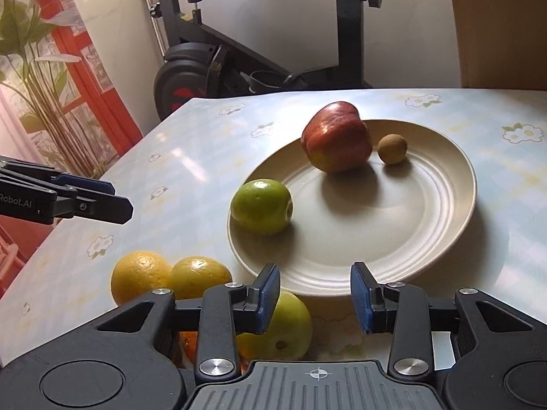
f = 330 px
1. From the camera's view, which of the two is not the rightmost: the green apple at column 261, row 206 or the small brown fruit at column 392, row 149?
the green apple
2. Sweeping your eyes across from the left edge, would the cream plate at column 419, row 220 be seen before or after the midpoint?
after
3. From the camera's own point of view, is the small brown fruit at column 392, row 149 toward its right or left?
right
